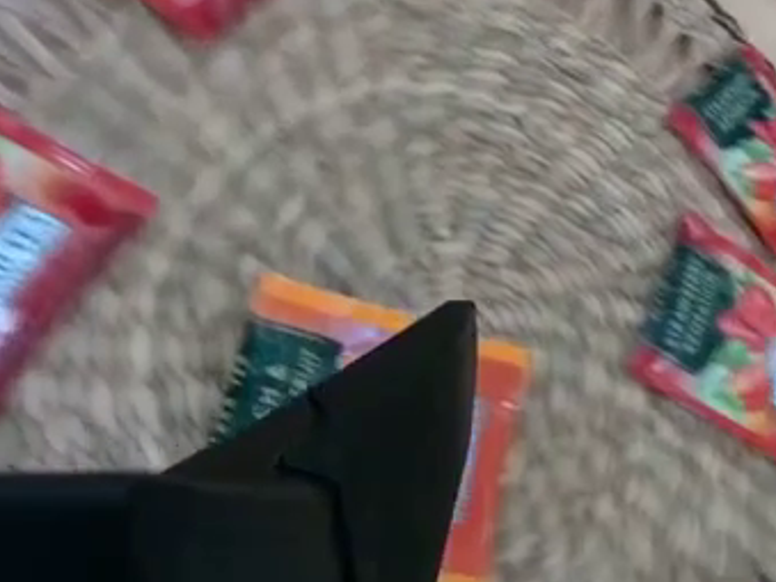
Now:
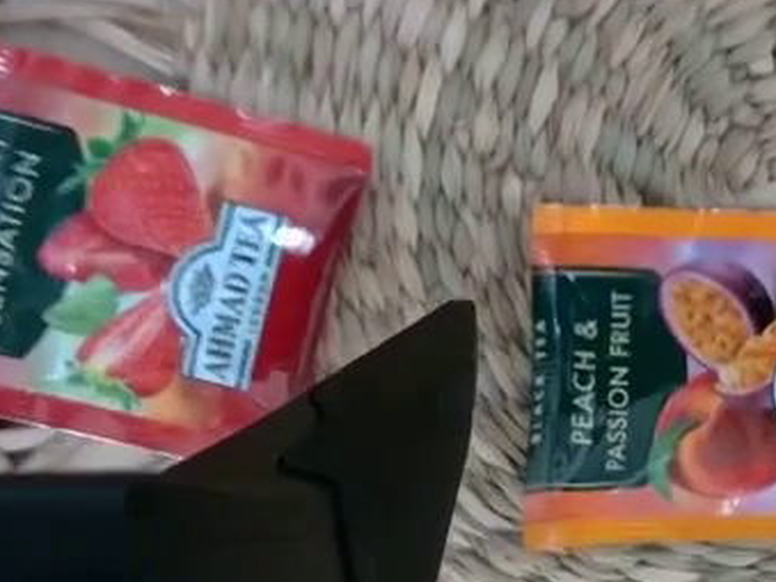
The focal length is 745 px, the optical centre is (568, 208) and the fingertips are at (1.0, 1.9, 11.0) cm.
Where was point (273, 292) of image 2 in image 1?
[31, 276]
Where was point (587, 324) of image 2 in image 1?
[279, 368]
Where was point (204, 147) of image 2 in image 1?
[16, 159]
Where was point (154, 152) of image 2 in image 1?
out of view
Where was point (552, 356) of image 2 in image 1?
[246, 386]
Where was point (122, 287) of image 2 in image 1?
out of view
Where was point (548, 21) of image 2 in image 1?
[307, 164]
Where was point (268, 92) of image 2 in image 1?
[87, 145]
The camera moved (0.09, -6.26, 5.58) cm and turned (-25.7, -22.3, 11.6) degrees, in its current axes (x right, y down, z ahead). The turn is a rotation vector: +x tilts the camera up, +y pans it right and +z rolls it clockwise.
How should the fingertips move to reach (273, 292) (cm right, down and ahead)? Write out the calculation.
In image 1: (31, 276)
Lens distortion: small
Corrected for the turn = (31, 276) rotated by (25.7, 22.3, -11.6) degrees = (370, 14)
Parallax in y = 14 − 292 = -278 px
Pixels from centre = 14 − 208 = -194 px
Depth = (focal length × move down − pixels from centre × move ahead) ÷ parallax = (745 × (-6.26) − (-194) × 5.58) ÷ (-278) = (-4663.7 − (-1082.52)) ÷ (-278) = -3581.18 ÷ (-278) = 12.9 cm
Right of the camera = (x − centre x) × depth ÷ focal length = (273 − 568) × 12.9 ÷ 745 = -5.1 cm
Down from the camera = (y − centre y) × depth ÷ focal length = (292 − 208) × 12.9 ÷ 745 = 1.5 cm
Offset = (right, down, depth) − fingertips = (-5.1, 1.5, 12.9) − (1.0, 1.9, 11.0) = (-6.1, -0.4, 1.9) cm
Would the fingertips close on that exact spot? no
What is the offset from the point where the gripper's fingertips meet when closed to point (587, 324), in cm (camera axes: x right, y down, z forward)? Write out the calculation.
In image 1: (279, 368)
Lens distortion: small
Corrected for the turn = (279, 368) rotated by (25.7, 22.3, -11.6) degrees = (587, 50)
Parallax in y = 50 − 324 = -274 px
Pixels from centre = 50 − 208 = -158 px
Depth = (focal length × move down − pixels from centre × move ahead) ÷ parallax = (745 × (-6.26) − (-158) × 5.58) ÷ (-274) = (-4663.7 − (-881.64)) ÷ (-274) = -3782.06 ÷ (-274) = 13.8 cm
Right of the camera = (x − centre x) × depth ÷ focal length = (587 − 568) × 13.8 ÷ 745 = 0.4 cm
Down from the camera = (y − centre y) × depth ÷ focal length = (324 − 208) × 13.8 ÷ 745 = 2.1 cm
Offset = (right, down, depth) − fingertips = (0.4, 2.1, 13.8) − (1.0, 1.9, 11.0) = (-0.6, 0.2, 2.8) cm
Would the fingertips close on that exact spot? no
